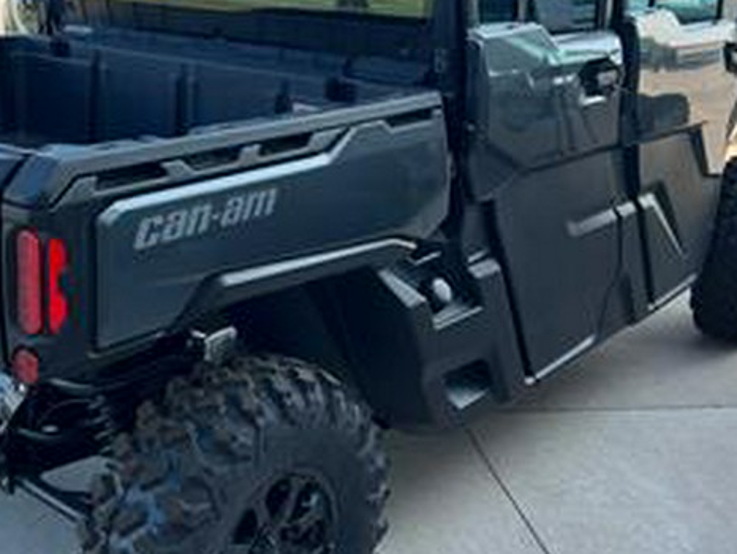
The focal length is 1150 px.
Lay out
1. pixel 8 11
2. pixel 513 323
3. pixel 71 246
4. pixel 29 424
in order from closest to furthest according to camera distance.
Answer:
pixel 71 246 → pixel 29 424 → pixel 513 323 → pixel 8 11

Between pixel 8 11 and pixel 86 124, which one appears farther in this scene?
pixel 8 11

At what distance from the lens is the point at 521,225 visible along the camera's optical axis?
3254mm

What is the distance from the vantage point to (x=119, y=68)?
11.4 feet

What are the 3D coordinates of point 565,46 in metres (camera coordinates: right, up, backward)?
(0.56, 0.66, -3.30)

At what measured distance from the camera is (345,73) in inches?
122

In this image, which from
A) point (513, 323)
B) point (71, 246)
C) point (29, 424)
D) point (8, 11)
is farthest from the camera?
point (8, 11)

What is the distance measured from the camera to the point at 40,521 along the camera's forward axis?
3364 mm

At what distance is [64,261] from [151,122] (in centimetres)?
160

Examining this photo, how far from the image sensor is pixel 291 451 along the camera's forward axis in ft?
8.18

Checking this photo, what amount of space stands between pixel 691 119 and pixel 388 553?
1902 mm

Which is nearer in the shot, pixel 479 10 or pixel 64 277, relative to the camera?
pixel 64 277

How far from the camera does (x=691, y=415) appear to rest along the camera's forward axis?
4391mm

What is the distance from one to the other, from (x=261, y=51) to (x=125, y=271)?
1.45 meters

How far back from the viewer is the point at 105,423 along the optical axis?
2.71 m

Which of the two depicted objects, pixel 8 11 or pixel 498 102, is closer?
pixel 498 102

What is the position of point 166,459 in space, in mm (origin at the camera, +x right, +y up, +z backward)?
(-409, -369, -2323)

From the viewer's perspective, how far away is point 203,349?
2486mm

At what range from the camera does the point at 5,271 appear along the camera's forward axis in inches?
76.4

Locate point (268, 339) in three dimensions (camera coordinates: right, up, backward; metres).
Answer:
(-0.25, -0.15, -2.85)

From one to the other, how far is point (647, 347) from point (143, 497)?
321 cm

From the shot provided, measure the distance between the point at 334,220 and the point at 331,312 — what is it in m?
0.44

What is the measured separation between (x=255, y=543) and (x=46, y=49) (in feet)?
6.31
